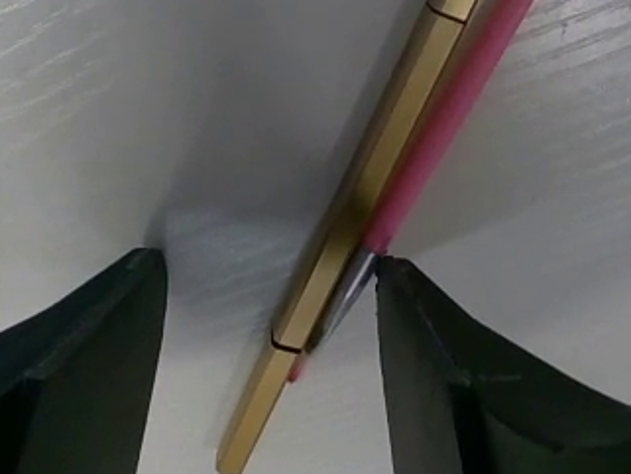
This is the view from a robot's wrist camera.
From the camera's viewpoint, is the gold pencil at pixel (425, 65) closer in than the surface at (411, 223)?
Yep
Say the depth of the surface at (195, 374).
16.8 cm
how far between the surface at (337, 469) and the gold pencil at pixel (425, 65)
10.5 cm
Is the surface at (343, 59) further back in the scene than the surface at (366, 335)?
Nope
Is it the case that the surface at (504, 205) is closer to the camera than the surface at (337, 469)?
Yep
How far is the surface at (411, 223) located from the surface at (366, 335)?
2.9 cm
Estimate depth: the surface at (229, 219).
14.6 cm
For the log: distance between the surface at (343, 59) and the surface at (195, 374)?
7.7 cm
